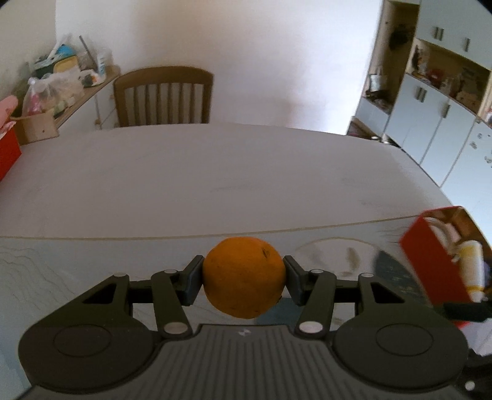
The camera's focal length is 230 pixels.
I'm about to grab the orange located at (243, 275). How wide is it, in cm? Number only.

4.8

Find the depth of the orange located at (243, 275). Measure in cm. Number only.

11.8

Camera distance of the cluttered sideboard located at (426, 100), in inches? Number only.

60.5

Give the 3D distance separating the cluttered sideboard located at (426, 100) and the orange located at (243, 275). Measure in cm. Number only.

250.1

